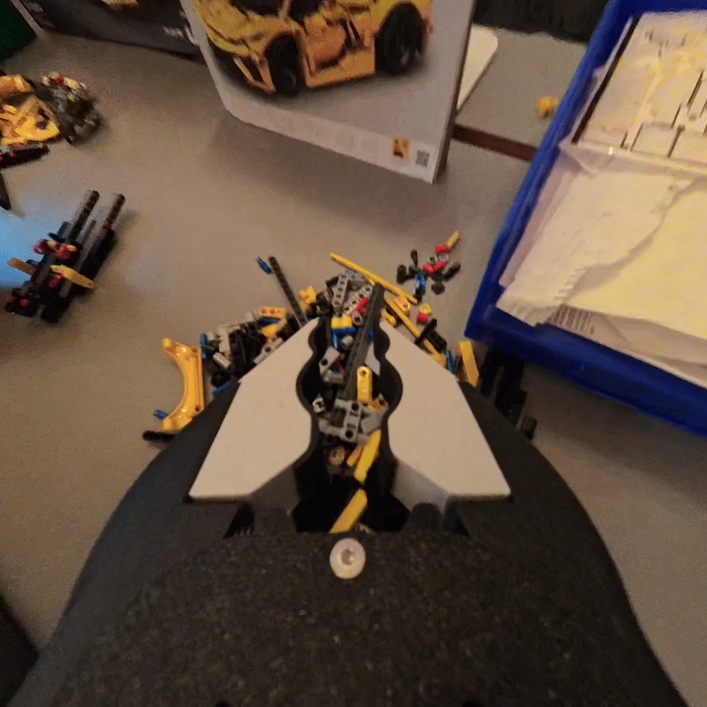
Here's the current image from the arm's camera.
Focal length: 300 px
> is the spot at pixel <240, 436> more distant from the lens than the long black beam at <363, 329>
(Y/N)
N
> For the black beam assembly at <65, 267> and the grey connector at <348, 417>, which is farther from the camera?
black beam assembly
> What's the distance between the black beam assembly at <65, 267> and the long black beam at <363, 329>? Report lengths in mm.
296
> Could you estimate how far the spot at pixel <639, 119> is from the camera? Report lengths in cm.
19.5
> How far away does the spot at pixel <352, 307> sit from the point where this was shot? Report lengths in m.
0.232
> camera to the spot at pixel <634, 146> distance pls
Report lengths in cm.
19.1
